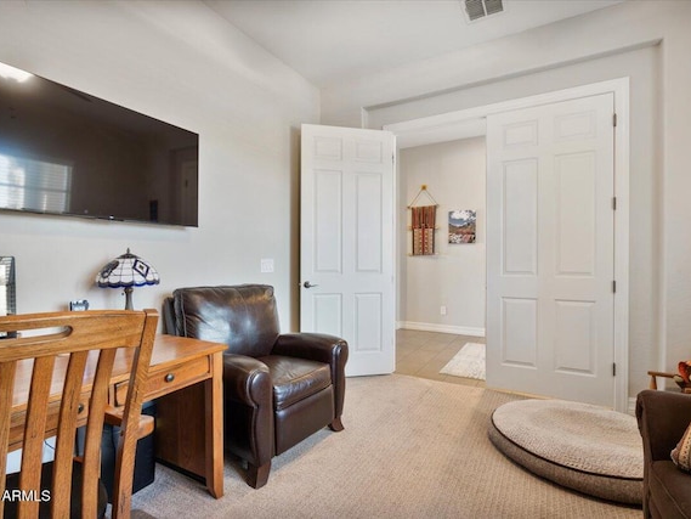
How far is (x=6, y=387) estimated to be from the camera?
718 mm

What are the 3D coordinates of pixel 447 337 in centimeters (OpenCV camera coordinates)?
(140, 107, 487)

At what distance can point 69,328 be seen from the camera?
0.76m

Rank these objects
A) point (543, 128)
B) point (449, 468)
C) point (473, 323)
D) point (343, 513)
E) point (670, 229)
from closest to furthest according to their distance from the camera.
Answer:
point (343, 513) < point (449, 468) < point (670, 229) < point (543, 128) < point (473, 323)

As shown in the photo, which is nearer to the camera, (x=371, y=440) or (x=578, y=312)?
(x=371, y=440)

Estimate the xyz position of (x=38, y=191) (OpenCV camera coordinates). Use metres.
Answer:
(-1.38, -0.31, 1.62)

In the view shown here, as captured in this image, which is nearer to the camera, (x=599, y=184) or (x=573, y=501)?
(x=573, y=501)

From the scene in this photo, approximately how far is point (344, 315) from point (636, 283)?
7.34ft

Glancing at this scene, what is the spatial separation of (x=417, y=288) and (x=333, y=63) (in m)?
3.31

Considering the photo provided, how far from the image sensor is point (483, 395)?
9.29ft

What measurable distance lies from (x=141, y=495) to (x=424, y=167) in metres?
4.91

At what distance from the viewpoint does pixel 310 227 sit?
3.20 m

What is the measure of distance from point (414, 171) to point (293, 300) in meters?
3.08

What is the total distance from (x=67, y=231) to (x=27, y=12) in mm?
1019

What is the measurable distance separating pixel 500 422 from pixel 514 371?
93cm

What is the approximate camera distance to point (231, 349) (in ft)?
7.27

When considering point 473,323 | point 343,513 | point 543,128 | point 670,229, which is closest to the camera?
point 343,513

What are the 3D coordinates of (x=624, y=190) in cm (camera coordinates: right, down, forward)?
(199, -49, 250)

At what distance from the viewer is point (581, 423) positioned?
1.99m

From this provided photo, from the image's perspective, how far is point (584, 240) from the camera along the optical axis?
2.63 metres

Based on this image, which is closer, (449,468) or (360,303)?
(449,468)

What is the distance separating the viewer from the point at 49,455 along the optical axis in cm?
169

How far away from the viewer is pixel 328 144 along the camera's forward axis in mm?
3252
